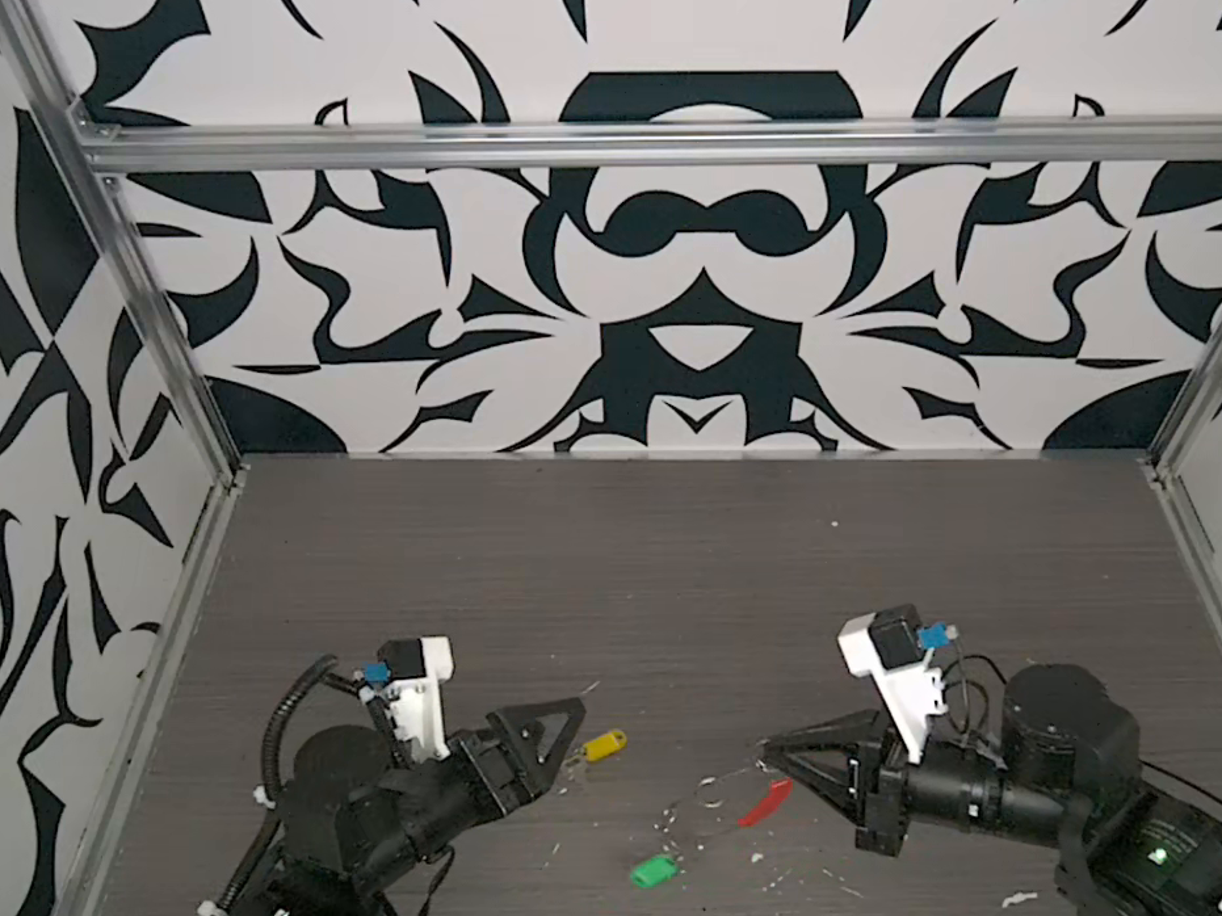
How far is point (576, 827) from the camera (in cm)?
93.4
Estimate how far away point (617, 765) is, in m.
0.966
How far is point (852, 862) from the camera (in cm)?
90.7
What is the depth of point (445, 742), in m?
0.695
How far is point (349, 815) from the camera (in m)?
0.594
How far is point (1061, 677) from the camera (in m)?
0.562
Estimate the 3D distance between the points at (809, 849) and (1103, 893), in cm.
38.6
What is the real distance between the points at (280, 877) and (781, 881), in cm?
45.1
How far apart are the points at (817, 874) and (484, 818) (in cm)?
34.6
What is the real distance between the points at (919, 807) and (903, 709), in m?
0.063
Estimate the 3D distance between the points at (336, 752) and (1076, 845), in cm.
43.8
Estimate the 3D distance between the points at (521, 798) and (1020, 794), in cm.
32.1
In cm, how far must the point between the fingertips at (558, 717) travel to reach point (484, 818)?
10.4
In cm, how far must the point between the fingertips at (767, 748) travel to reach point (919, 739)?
10.5
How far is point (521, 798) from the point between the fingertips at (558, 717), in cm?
10.7
